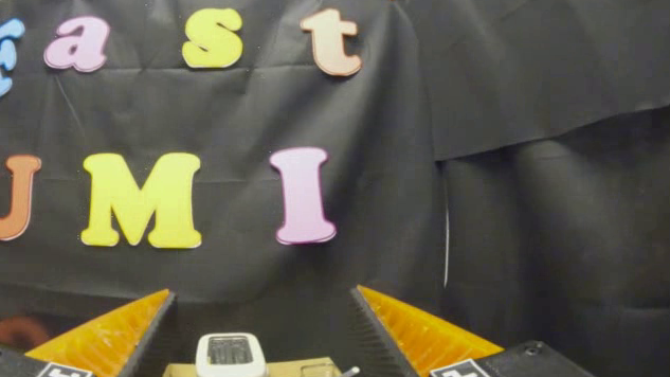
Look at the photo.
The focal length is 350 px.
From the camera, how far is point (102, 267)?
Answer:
0.766 meters
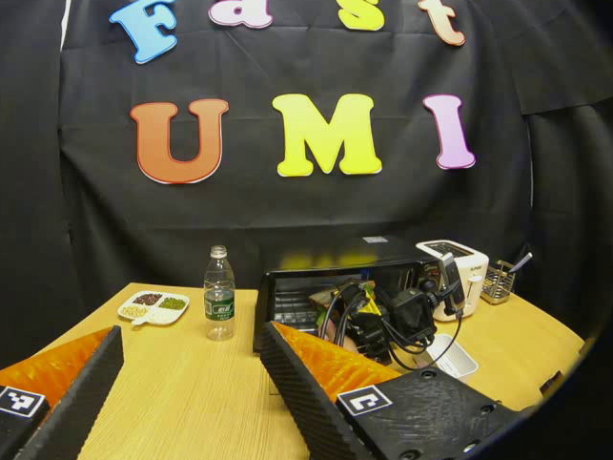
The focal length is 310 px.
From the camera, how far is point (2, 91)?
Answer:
0.416 meters
